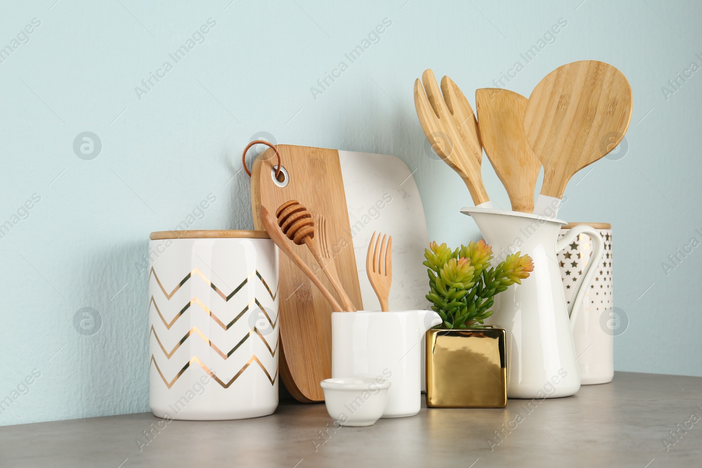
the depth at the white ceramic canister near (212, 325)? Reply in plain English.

It's roughly 76.7 centimetres from the lens.

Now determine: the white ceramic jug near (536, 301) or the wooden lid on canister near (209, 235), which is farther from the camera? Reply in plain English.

The farther one is the white ceramic jug.

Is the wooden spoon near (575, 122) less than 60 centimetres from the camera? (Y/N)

N

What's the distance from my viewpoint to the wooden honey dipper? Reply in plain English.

Roughly 80.8 centimetres.

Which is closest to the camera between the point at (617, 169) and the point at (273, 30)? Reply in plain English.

Should be the point at (273, 30).

